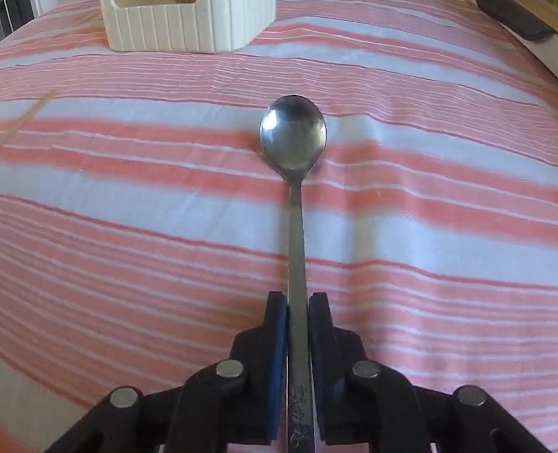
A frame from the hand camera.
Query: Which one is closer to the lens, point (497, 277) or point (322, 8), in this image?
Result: Point (497, 277).
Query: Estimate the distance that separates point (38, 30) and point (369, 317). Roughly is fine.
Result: 0.60 m.
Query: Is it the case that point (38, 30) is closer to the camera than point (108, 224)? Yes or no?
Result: No.
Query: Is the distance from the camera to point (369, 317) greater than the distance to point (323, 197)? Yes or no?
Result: No.
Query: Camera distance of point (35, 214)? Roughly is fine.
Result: 0.16 m.
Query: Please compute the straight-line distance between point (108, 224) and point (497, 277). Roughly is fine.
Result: 0.19 m.
